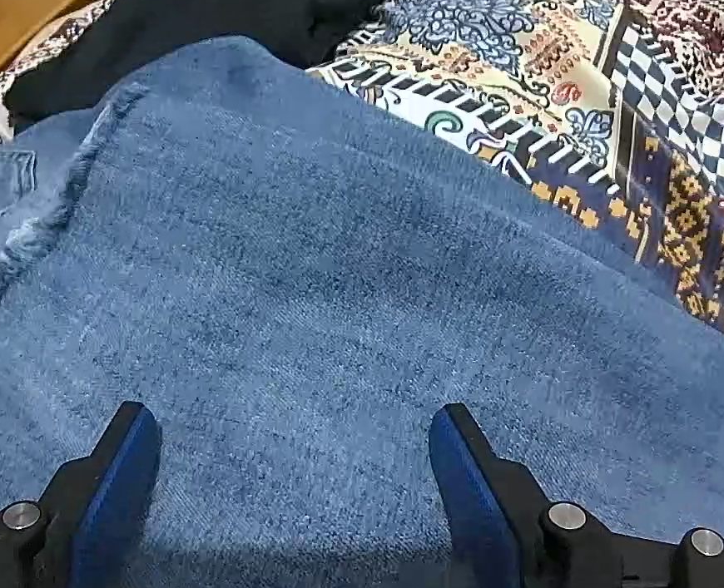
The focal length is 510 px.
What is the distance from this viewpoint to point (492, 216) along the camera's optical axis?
5.43 inches

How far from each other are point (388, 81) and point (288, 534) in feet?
0.633

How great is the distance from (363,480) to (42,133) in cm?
24.0

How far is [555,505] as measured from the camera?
78 millimetres

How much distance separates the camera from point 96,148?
0.138 meters

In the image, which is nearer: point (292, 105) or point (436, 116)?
point (292, 105)

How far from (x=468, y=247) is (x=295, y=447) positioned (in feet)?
0.227

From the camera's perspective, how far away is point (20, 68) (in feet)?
1.108

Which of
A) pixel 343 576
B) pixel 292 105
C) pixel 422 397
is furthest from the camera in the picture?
pixel 292 105

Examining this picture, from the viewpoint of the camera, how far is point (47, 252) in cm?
13.5

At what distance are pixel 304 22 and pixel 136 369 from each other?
0.203m

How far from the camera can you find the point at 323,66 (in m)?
0.224

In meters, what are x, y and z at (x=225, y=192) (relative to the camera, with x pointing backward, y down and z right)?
(-0.136, -0.028, -0.037)

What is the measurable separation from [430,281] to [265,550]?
0.259ft

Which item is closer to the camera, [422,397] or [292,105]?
[422,397]

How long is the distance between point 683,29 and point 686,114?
127 mm

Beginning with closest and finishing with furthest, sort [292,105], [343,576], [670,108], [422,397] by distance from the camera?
[343,576]
[422,397]
[292,105]
[670,108]

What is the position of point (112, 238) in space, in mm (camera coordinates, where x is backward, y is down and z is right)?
(-135, -16, -71)

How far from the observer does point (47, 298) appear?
0.129 metres

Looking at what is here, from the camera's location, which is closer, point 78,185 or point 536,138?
point 78,185

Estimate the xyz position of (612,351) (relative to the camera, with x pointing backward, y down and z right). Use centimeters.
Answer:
(-13.6, 1.6, 7.3)

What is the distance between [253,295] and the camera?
0.133 meters

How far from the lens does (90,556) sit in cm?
6.4
